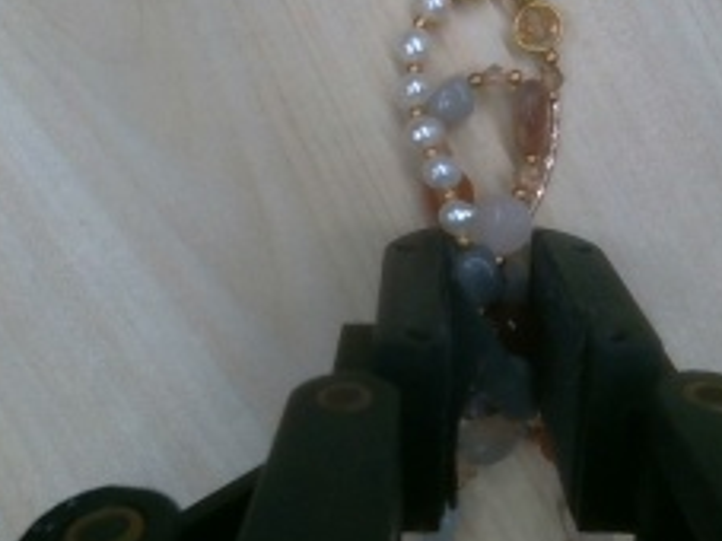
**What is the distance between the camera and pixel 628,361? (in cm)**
~6.6cm

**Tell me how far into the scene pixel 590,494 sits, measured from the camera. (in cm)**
~7.2cm

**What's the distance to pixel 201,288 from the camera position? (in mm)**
~114mm

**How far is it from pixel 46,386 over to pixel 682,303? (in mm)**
~104mm

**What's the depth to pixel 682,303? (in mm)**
~105mm

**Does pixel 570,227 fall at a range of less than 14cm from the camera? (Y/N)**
Y

